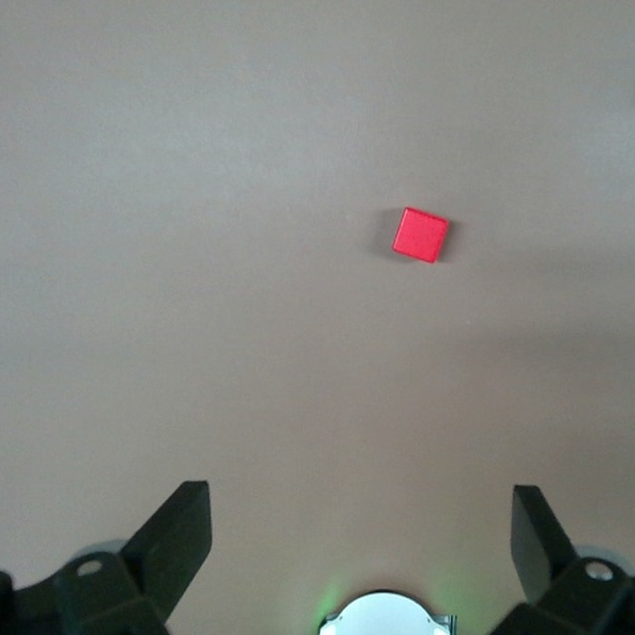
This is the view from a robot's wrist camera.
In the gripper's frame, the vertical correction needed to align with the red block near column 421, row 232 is 126 millimetres up.
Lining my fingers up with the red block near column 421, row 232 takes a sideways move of 39 millimetres to the right.
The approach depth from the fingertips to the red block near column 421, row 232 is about 408 millimetres.
